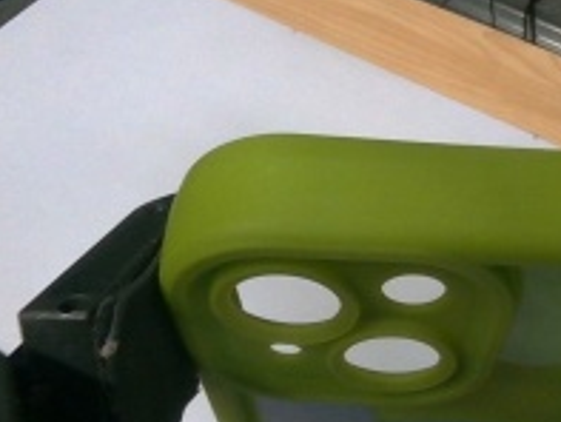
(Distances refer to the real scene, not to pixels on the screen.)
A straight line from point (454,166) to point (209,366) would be 44 mm long.
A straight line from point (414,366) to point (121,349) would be 273 mm long.
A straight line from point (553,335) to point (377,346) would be 262 mm long.
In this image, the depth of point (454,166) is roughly 67 mm.
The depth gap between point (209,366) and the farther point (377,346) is 241 mm.
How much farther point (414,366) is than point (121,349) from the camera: 250 mm.
